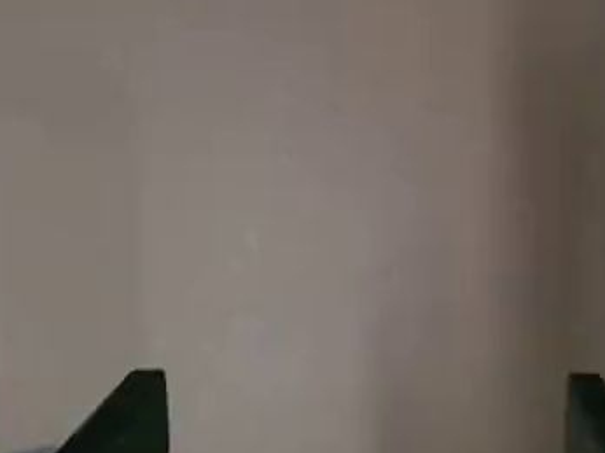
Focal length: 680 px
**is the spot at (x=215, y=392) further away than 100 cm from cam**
No

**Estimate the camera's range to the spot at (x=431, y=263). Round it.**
58 cm

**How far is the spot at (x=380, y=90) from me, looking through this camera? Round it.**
56 cm

